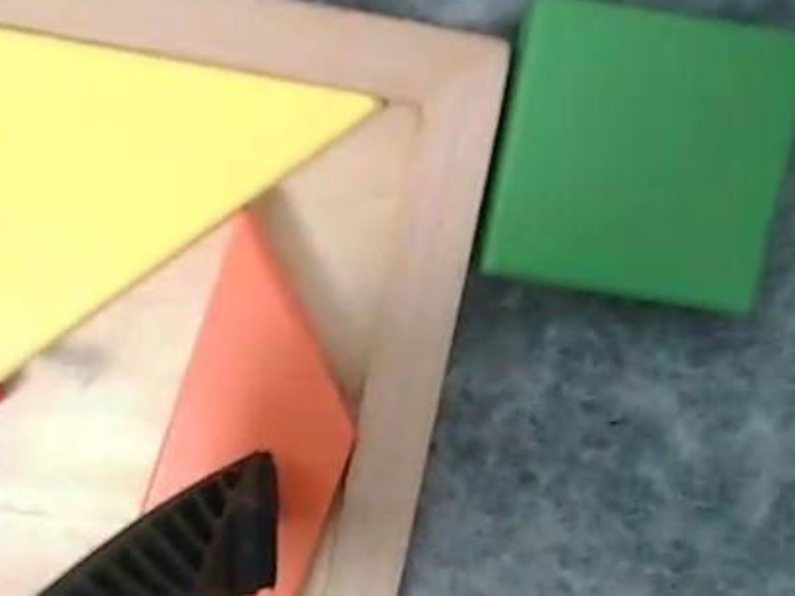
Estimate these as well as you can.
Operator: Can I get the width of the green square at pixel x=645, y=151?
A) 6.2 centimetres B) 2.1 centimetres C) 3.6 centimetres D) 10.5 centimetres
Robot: C
